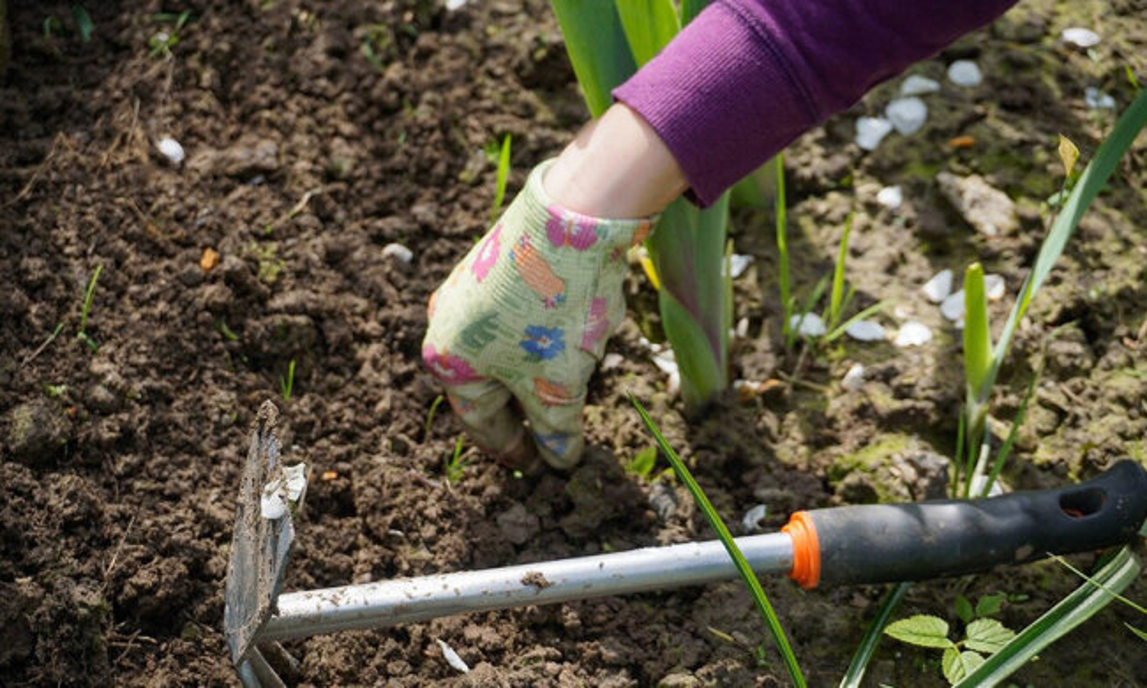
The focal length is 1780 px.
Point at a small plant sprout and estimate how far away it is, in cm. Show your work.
Position in the image: (89, 309)
Opposite edges: (89, 348), (97, 265)
Size in pixels = √((97 - 89)² + (348 - 265)²) = 83 px
Physical size ≈ 4.3 cm
Distance from the camera = focal length × physical size / size in pixels = 1780 × 4.3 / 83 = 92.2 cm
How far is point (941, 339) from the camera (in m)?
0.99
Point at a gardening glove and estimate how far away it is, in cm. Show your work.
Position in the image: (528, 323)
Opposite edges: (493, 450), (549, 161)
Size in pixels = √((549 - 493)² + (450 - 161)²) = 294 px
Physical size ≈ 14.5 cm
Distance from the camera = focal length × physical size / size in pixels = 1780 × 14.5 / 294 = 87.8 cm
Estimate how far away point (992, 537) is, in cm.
84.5
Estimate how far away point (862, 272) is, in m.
1.02
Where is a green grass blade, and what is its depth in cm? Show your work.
Position in the image: (782, 249)
Opposite edges: (779, 154), (787, 344)
Size in pixels = √((787 - 779)² + (344 - 154)²) = 190 px
Physical size ≈ 10.1 cm
Distance from the camera = focal length × physical size / size in pixels = 1780 × 10.1 / 190 = 94.6 cm
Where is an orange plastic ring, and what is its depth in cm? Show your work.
Position in the image: (803, 551)
Opposite edges: (798, 512), (809, 588)
Size in pixels = √((809 - 798)² + (588 - 512)²) = 77 px
Physical size ≈ 3.6 cm
Distance from the camera = focal length × physical size / size in pixels = 1780 × 3.6 / 77 = 83.2 cm
